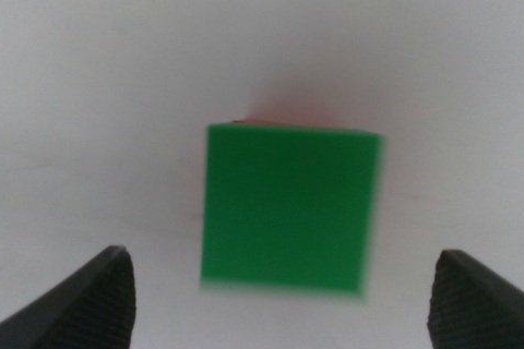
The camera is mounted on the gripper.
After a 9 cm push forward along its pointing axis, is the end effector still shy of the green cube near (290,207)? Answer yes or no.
No.
